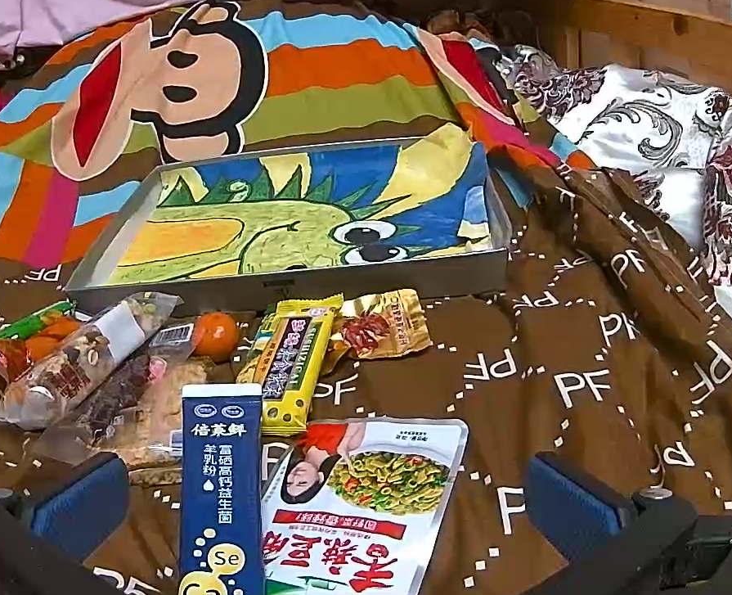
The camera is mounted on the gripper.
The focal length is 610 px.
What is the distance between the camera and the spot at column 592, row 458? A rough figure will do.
Close to 263 mm.
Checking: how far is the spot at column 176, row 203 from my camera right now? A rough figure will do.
Approximately 651 mm.
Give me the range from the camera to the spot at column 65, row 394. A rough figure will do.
Close to 325 mm.
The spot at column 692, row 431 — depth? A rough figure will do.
The spot at column 692, row 431 sits about 276 mm away.
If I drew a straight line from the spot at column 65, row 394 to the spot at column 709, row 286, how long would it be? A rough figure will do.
Close to 410 mm.
